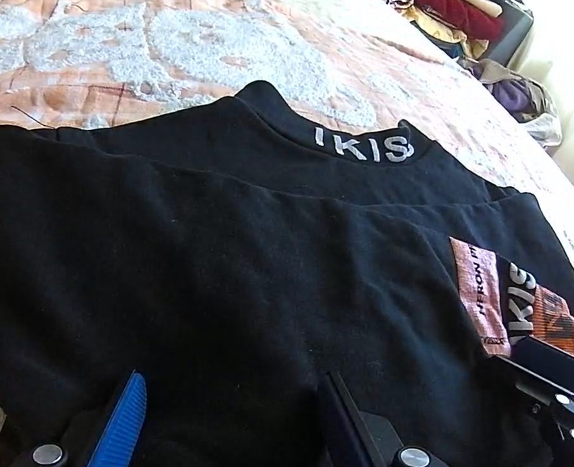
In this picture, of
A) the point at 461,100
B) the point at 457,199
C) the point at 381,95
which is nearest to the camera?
the point at 457,199

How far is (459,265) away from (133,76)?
0.24 metres

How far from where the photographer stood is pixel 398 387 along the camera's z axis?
0.13 meters

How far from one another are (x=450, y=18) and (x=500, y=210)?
1.61 meters

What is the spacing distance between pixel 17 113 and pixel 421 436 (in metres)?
0.26

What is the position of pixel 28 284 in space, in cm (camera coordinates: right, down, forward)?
(-7.9, 1.4, 10.0)

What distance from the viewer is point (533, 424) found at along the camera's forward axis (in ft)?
0.49

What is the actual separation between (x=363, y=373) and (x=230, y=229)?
0.232ft

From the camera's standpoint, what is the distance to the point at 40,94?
0.20 meters

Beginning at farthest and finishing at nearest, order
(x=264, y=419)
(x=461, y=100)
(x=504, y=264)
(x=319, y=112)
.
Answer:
(x=461, y=100) → (x=319, y=112) → (x=504, y=264) → (x=264, y=419)

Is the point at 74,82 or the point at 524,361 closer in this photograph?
the point at 524,361

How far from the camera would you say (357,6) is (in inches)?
30.76

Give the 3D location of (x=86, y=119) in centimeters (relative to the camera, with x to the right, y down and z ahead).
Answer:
(-11.1, -6.9, 19.5)

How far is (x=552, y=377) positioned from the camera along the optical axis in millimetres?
147

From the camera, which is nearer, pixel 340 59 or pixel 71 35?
pixel 71 35

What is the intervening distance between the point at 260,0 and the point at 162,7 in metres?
0.18

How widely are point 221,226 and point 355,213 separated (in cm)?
7.1

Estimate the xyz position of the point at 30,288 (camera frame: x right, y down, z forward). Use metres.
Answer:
(-0.078, 0.015, 0.100)

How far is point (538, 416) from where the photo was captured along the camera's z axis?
0.443 feet

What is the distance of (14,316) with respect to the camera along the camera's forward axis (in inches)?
3.80

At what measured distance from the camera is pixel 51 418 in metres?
0.08

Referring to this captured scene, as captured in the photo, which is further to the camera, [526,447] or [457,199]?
[457,199]

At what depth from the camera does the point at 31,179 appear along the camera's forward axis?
0.12m
